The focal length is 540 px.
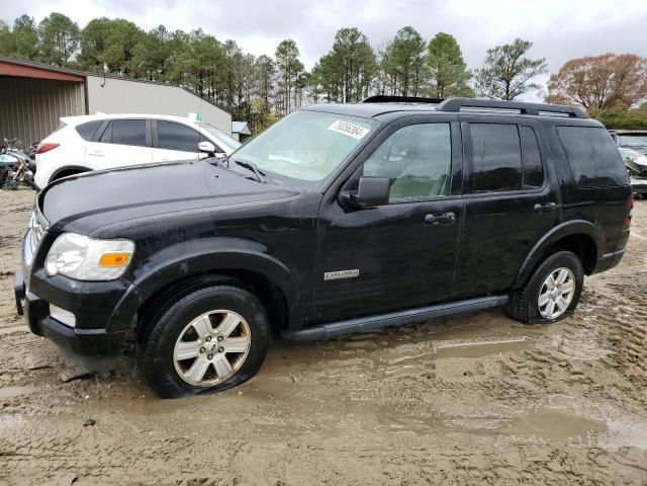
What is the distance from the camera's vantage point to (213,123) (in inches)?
1420

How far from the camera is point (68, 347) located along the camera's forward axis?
2.98 meters

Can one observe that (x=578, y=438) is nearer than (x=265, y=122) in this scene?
Yes

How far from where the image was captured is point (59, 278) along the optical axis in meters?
2.95

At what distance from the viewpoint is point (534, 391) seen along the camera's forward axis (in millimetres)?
3744

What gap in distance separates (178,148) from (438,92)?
51.6 meters

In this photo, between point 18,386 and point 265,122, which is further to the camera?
point 265,122

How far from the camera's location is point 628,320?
5.19 metres

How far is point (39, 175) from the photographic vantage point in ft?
27.7

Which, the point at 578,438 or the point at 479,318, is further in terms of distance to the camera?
the point at 479,318

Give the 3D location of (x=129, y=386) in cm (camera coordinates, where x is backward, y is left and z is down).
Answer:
(-343, 122, 90)

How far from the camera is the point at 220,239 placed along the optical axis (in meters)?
3.13

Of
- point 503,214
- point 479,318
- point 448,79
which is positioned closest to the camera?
point 503,214

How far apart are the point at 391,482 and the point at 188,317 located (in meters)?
1.41

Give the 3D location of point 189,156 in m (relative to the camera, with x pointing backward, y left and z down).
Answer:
(-8.51, 2.10, -1.35)

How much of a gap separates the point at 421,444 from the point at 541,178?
2.51m

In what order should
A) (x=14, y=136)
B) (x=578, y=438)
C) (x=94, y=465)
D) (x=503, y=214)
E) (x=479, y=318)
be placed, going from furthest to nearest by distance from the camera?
(x=14, y=136) > (x=479, y=318) > (x=503, y=214) > (x=578, y=438) > (x=94, y=465)

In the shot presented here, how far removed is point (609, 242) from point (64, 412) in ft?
15.4

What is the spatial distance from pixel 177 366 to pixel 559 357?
2.94 metres

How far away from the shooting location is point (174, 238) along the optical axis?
3.01 m

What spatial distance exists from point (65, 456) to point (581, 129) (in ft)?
15.3

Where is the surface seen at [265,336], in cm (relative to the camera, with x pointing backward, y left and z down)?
(-346, 37, 59)

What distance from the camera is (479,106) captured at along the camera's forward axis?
14.2ft
